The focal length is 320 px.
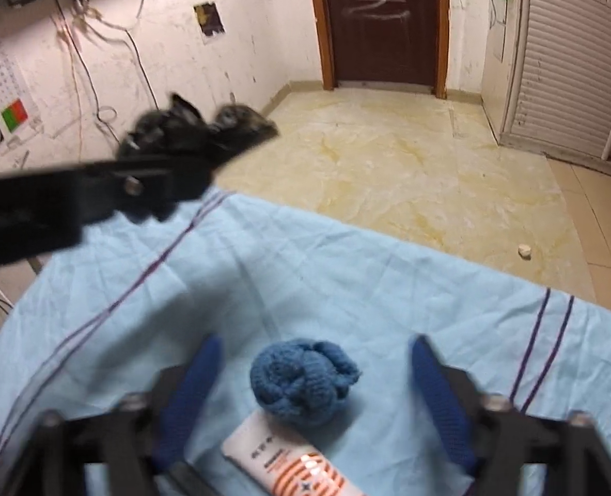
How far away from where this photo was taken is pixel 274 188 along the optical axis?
1473 millimetres

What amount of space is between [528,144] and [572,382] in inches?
73.99

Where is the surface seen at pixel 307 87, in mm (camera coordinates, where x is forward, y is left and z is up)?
(2255, -5, 1250)

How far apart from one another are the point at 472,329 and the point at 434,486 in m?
0.071

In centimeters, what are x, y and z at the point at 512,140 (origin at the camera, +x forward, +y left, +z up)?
(146.1, -117.1, 62.9)

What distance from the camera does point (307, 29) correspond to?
74.56 inches

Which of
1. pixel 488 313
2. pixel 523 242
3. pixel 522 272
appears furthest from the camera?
pixel 523 242

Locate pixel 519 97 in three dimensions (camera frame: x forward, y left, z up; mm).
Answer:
(1261, -1120, 816)

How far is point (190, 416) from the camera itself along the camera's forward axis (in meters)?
0.078

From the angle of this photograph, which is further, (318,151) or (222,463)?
(318,151)

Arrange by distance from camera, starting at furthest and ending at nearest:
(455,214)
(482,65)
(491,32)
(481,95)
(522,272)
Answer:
(481,95)
(482,65)
(491,32)
(455,214)
(522,272)

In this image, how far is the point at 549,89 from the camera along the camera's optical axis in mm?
1145

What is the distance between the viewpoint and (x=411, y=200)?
1.296 metres

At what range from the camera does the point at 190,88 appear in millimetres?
1266

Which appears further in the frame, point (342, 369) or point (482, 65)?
point (482, 65)

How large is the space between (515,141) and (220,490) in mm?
1965

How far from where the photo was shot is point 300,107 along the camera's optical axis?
6.738 ft

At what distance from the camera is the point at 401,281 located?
0.149m

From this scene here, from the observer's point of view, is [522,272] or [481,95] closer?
[522,272]

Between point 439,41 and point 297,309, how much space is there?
2271 mm

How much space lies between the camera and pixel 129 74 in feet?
3.006

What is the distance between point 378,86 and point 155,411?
2476 mm

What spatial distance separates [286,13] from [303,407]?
2.446 m
